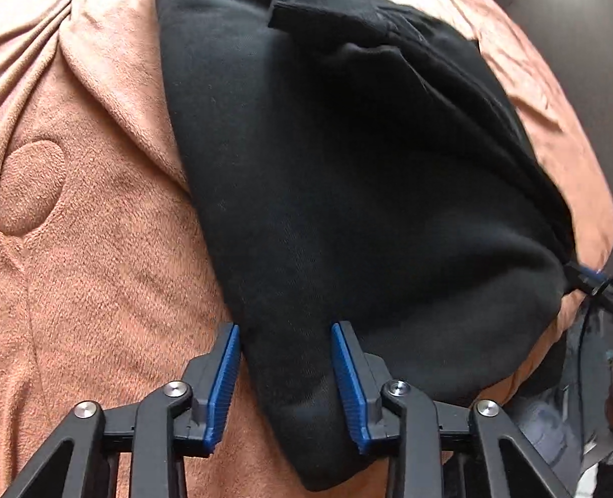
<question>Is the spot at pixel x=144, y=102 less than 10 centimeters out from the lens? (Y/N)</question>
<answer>N</answer>
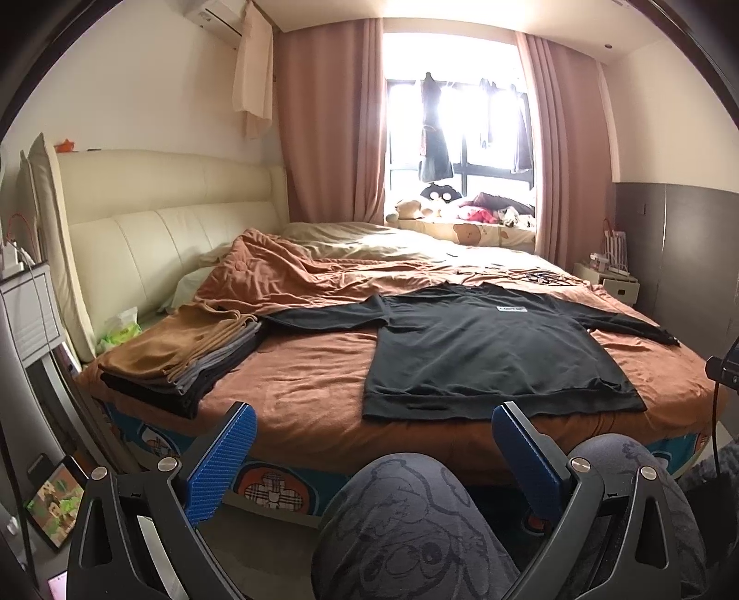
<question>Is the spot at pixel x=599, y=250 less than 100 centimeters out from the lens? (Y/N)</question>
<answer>N</answer>
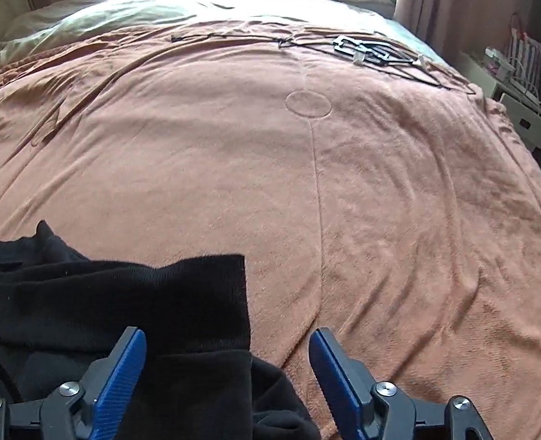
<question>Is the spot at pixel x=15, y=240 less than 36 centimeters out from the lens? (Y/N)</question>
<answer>Y</answer>
